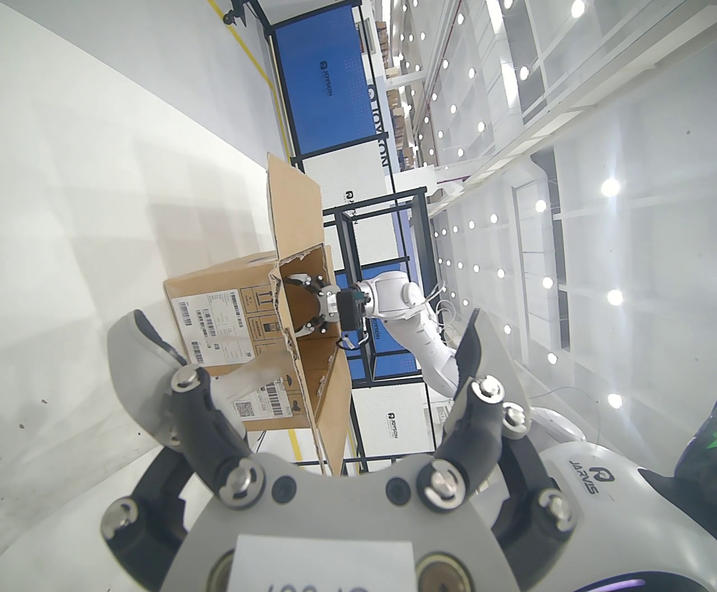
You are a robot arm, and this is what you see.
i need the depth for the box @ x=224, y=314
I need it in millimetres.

339 millimetres

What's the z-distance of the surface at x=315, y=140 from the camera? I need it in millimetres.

3105 millimetres

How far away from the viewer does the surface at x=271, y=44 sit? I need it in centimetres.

294.4 centimetres

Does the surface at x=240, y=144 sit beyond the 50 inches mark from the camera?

yes

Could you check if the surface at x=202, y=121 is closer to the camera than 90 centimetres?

no

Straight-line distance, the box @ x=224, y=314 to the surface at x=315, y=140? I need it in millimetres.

3357 millimetres

